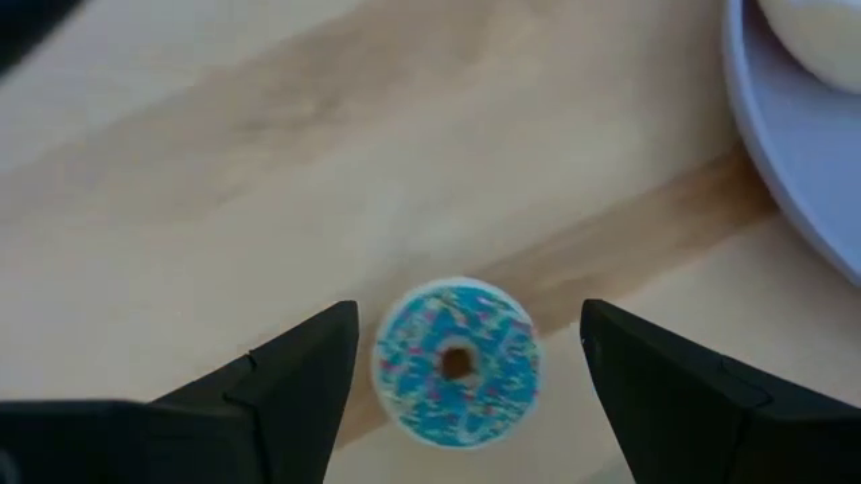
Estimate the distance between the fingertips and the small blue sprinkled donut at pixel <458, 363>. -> 1.2 cm from the fingertips.
